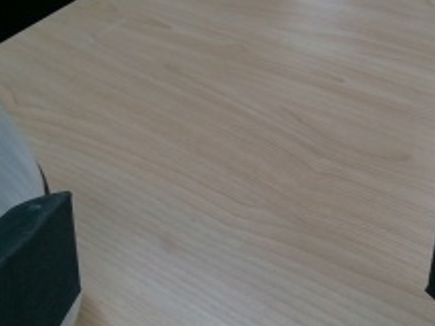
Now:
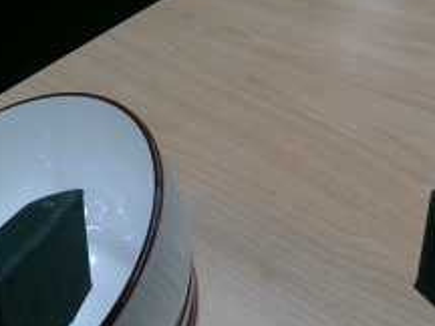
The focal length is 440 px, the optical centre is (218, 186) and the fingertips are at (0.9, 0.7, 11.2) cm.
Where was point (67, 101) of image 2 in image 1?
out of view
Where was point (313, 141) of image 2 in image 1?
[220, 123]
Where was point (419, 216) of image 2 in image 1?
[314, 187]
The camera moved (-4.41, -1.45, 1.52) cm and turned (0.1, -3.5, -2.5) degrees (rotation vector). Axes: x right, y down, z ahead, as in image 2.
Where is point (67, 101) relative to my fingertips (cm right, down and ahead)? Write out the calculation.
In image 1: out of view, so can't triangulate
Depth ≈ 16.0 cm
Right of the camera = (x − centre x) × depth / focal length = (67 − 218) × 16.0 / 440 = -5.5 cm
Down from the camera = (y − centre y) × depth / focal length = (101 − 186) × 16.0 / 440 = -3.1 cm
Offset = (right, down, depth) − fingertips = (-5.5, -3.1, 16.0) − (0.9, 0.7, 11.2) = (-6.4, -3.8, 4.8) cm
Would the fingertips close on that exact spot? no
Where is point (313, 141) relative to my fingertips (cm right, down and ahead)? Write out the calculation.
In image 1: (220, 123)
Lens distortion: small
Corrected for the turn = (220, 123) rotated by (-0.1, 3.5, 2.5) degrees = (250, 124)
Disparity in x = 250 − 313 = -63 px
Pixels from centre = 250 − 218 = 32 px
Depth = (focal length × move right − pixels from centre × move ahead) / disparity = (440 × (-4.41) − 32 × 1.52) / (-63) = (-1940.4 − 48.64) / (-63) = -1989.04 / (-63) = 31.6 cm
Right of the camera = (x − centre x) × depth / focal length = (313 − 218) × 31.6 / 440 = 6.8 cm
Down from the camera = (y − centre y) × depth / focal length = (141 − 186) × 31.6 / 440 = -3.2 cm
Offset = (right, down, depth) − fingertips = (6.8, -3.2, 31.6) − (0.9, 0.7, 11.2) = (5.9, -3.9, 20.4) cm
Would the fingertips close on that exact spot? no
